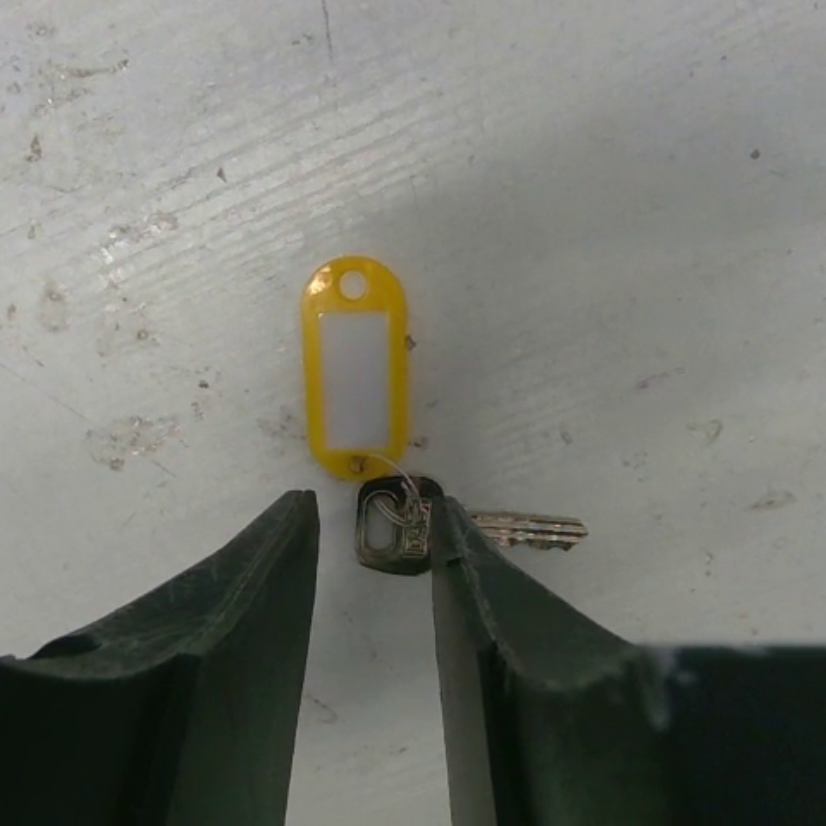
How far away is the yellow-tagged key @ (x=355, y=305) from the hand's fingertips, in inches?
about 1.7 inches
